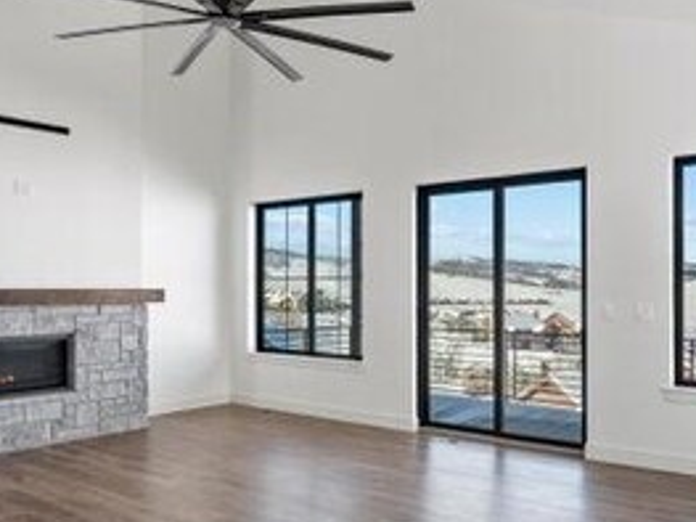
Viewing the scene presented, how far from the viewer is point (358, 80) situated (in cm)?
782

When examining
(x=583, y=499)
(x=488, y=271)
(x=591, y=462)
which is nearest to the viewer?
(x=583, y=499)

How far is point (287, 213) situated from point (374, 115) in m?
1.63

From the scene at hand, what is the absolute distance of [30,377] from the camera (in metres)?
6.83

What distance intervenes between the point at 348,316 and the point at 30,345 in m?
2.98

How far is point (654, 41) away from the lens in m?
5.68

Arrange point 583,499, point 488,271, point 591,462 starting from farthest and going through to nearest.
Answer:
point 488,271 > point 591,462 > point 583,499

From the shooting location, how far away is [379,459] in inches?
238

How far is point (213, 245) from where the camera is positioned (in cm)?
895

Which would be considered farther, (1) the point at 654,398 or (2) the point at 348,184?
(2) the point at 348,184

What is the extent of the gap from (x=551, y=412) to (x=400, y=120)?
3051mm

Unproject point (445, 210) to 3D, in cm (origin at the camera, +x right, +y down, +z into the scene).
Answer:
(93, -46, 728)

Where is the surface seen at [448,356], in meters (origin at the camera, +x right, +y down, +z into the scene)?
(0.96, 0.90, 7.26)

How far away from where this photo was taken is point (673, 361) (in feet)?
18.4

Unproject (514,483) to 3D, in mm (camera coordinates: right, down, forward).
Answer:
(1158, 1534, 5246)

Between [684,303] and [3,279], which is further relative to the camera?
[3,279]

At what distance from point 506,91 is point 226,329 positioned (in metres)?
4.27

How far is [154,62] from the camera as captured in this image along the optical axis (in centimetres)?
847

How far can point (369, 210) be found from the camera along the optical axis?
7.73 m

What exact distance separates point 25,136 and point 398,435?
4.12 metres

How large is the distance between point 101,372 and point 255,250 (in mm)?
2431

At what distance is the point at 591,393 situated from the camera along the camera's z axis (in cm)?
600
